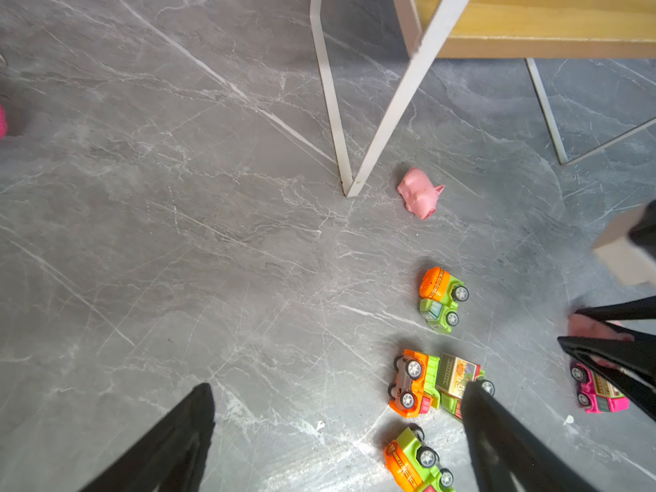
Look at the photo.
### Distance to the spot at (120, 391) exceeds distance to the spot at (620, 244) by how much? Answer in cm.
7.8

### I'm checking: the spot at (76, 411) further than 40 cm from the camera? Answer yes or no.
no

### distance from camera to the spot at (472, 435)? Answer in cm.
9.0

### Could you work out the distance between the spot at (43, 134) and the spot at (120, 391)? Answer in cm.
20.7

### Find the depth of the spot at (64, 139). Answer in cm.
24.1

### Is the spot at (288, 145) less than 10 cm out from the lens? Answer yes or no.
no

